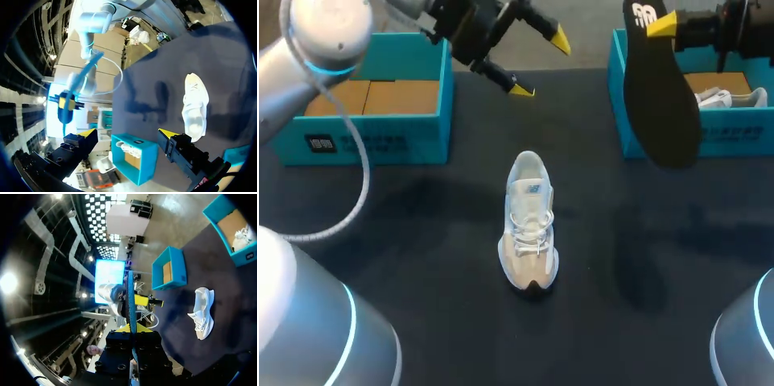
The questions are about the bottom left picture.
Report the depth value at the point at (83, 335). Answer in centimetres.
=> 549.8
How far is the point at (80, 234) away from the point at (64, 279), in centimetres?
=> 349.7
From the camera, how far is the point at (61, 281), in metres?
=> 3.890
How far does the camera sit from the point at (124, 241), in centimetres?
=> 623.0
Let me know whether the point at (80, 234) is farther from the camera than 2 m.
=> Yes.
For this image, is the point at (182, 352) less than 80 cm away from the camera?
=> Yes.
